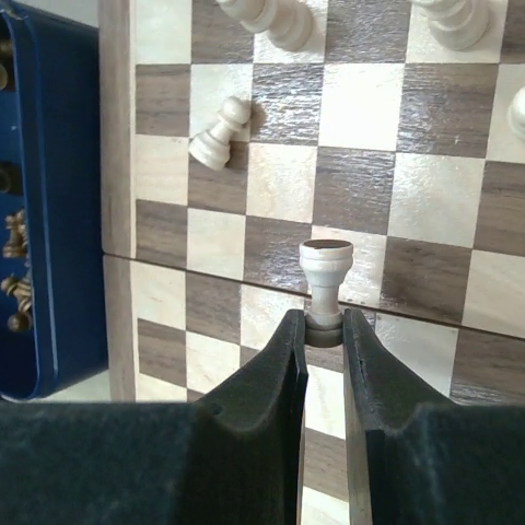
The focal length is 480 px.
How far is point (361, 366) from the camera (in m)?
0.095
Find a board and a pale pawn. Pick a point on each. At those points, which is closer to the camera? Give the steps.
Board: pixel (514, 219), depth ≈ 15.5 cm
Pale pawn: pixel (219, 133), depth ≈ 18.7 cm
Compare the depths: 15.5 < 18.7
Answer: board
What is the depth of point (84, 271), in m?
0.231
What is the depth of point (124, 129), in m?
0.216
